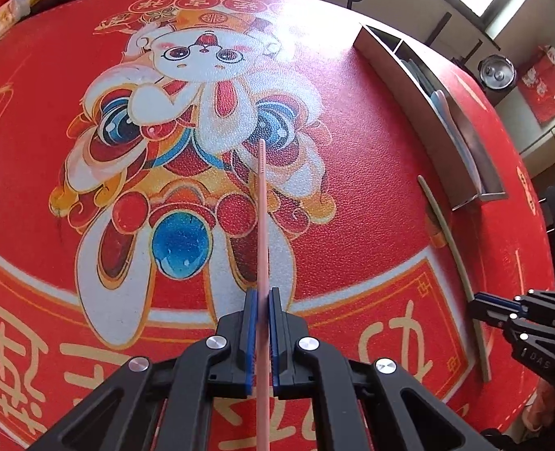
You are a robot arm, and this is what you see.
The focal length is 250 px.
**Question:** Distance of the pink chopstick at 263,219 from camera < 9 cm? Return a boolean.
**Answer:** false

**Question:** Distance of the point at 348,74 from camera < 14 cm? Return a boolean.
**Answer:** false

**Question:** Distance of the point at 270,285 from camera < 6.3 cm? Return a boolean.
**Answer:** false

